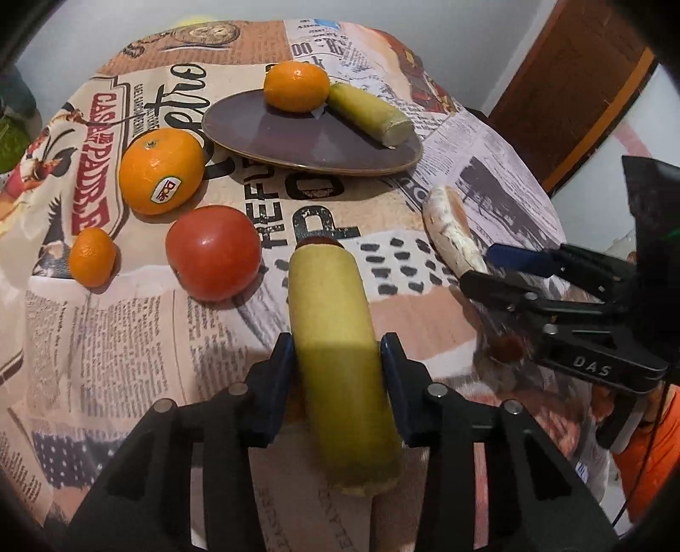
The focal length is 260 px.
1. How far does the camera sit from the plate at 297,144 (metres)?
0.194m
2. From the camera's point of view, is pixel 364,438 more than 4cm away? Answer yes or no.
yes
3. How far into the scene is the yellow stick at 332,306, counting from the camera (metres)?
0.110m
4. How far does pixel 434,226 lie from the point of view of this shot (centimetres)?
17.4cm
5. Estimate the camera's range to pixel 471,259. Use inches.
6.3in
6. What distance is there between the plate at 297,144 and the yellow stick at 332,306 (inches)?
5.9in
